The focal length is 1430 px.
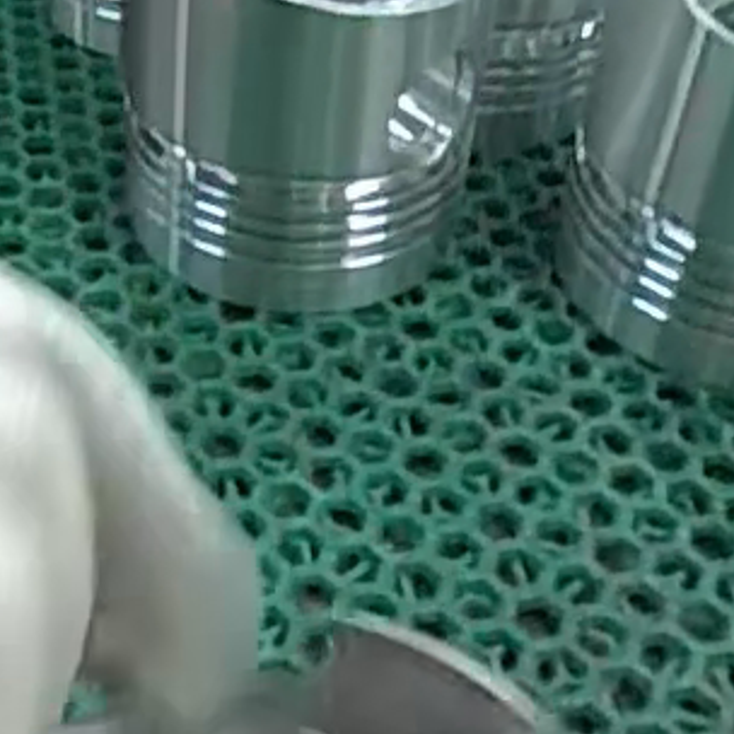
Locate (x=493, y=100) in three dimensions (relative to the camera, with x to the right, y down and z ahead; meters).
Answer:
(0.034, -0.071, 0.381)

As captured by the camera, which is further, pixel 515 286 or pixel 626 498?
pixel 515 286

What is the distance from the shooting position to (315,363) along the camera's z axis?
0.326 metres

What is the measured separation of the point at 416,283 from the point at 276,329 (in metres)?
0.037

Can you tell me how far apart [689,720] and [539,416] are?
0.076 m

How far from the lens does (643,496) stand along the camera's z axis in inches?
12.16

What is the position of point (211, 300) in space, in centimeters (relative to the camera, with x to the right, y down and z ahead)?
(-3.7, -1.6, 34.0)

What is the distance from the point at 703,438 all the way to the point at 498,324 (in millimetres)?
54

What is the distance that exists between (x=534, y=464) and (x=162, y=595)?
0.172 m

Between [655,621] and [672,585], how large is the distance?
10 mm

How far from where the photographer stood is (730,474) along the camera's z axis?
1.038ft

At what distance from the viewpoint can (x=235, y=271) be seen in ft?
1.096

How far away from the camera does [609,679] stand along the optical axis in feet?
0.905

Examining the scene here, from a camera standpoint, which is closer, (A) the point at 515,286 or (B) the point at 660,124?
(B) the point at 660,124

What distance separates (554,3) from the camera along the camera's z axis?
36.3 centimetres

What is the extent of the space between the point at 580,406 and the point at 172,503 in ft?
0.621

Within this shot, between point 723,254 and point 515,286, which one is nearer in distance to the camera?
point 723,254

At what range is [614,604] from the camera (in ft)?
0.946

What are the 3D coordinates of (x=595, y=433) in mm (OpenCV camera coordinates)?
(49, 14, 320)

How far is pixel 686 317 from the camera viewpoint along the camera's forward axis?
13.03 inches

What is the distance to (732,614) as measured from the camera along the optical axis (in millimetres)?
289
